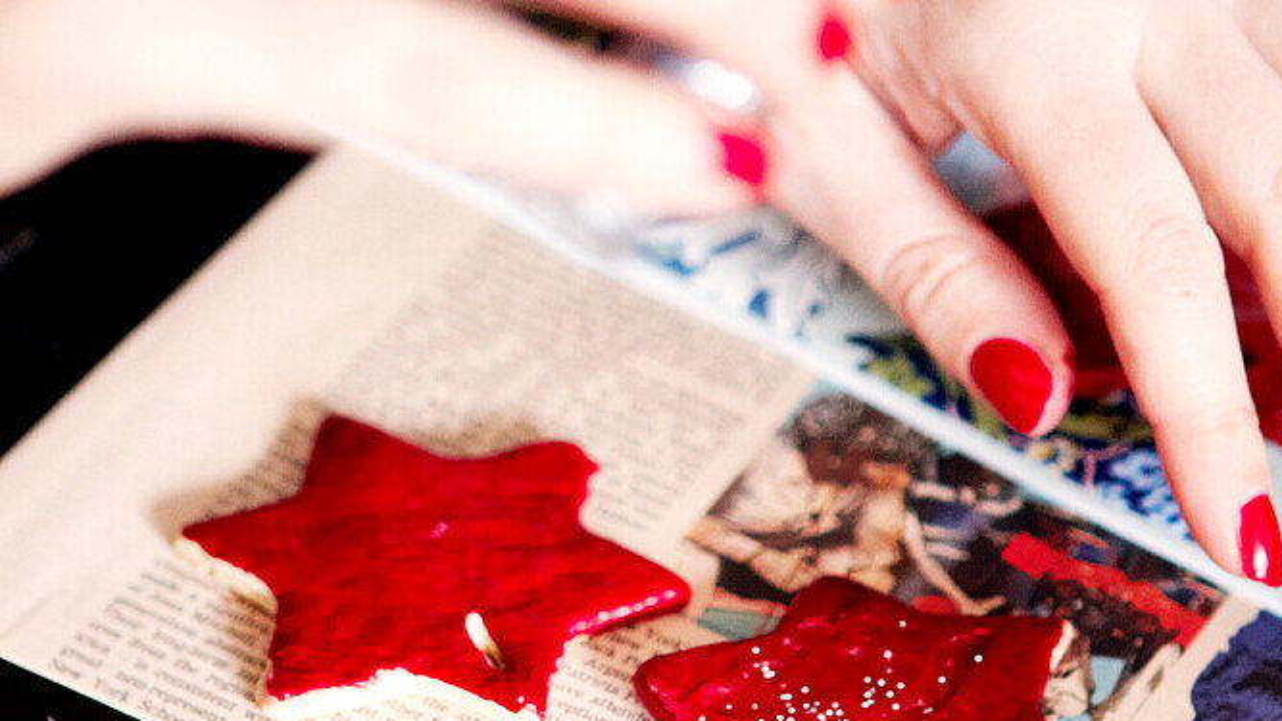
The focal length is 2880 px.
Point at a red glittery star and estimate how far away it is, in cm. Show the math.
Pixel: (427, 571)
Endpoints: (183, 541), (685, 583)
Apparent span = sqrt((685 - 183)^2 + (583 - 541)^2) = 504 px
Real span: about 7.5 cm
Distance = focal length * real span / apparent span = 2880 * 7.5 / 504 = 42.9 cm
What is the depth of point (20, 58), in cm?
33.6
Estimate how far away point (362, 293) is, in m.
0.483
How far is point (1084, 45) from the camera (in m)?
0.457
